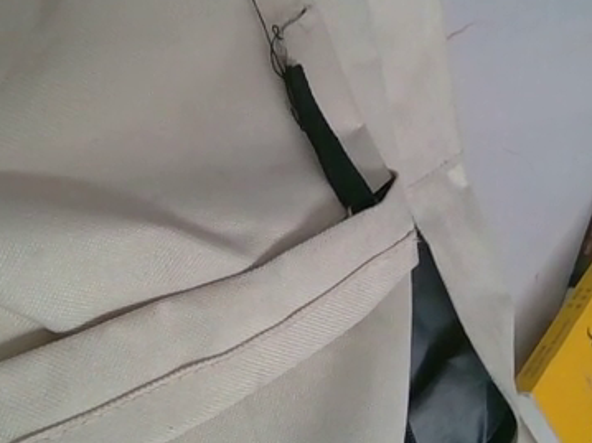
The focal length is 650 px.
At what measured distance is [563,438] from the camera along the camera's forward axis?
12.32 inches

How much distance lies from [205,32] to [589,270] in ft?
0.83

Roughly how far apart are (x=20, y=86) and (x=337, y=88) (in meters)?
0.10

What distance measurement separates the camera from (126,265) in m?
0.17

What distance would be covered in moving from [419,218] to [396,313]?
4.5cm

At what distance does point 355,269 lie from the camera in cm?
20.4

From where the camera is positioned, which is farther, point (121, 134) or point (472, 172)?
point (472, 172)

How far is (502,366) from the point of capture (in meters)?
0.27

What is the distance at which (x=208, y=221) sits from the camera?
18.7cm

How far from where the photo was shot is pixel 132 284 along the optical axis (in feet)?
0.57

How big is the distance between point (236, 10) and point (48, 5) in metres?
0.06

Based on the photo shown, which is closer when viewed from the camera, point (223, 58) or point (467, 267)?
point (223, 58)

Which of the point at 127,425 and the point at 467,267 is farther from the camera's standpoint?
the point at 467,267

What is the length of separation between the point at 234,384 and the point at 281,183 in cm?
6.2

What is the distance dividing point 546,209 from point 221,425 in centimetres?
22.7

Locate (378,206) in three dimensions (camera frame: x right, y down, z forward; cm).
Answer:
(2.6, -0.5, 20.5)

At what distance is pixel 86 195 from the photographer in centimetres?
17.2

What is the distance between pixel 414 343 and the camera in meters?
0.28

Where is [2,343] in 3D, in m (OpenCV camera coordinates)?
(-0.075, 0.031, 0.162)

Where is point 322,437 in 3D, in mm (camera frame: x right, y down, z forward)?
(8, 70, 212)

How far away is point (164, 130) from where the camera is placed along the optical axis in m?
0.19
